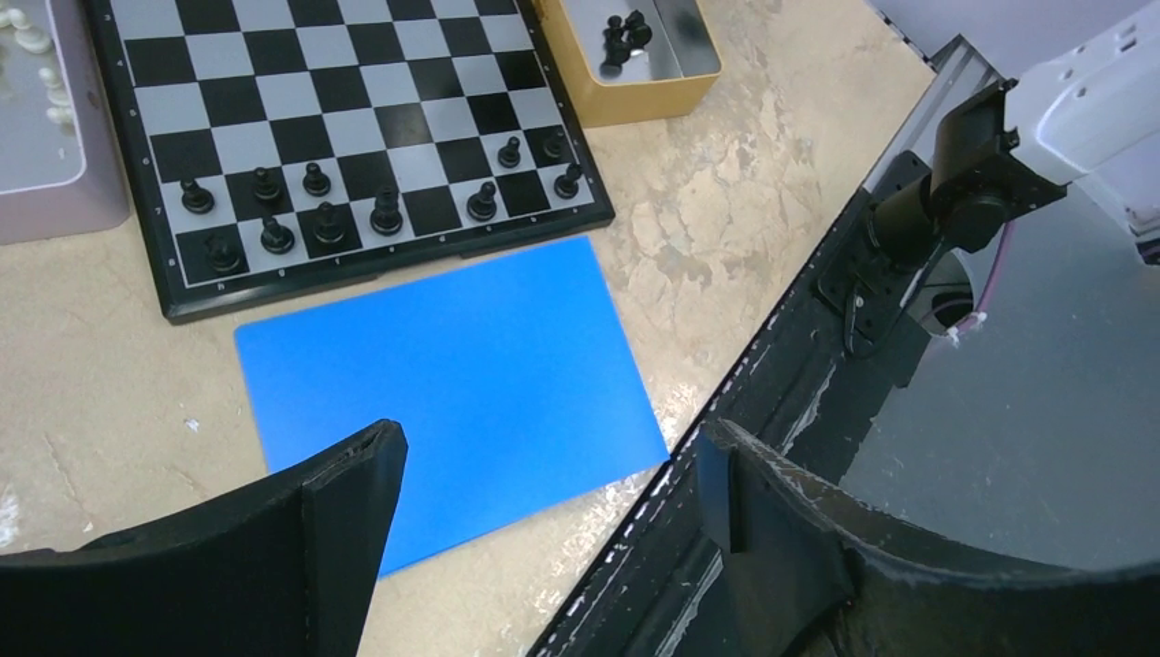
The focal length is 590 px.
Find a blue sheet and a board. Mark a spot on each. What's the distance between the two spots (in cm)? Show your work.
Blue sheet: at (476, 355), depth ≈ 36.8 cm
Board: at (385, 89), depth ≈ 38.7 cm
Gap across the image ≈ 18.7 cm
Depth gap = 38.7 - 36.8 = 1.9 cm
Distance = √(gap across the image² + depth gap²) = √(18.7² + 1.9²) = 18.8 cm
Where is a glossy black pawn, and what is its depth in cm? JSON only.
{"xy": [194, 197], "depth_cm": 32.2}
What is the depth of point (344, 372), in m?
0.343
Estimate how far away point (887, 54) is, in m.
0.594
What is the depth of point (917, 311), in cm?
49.7
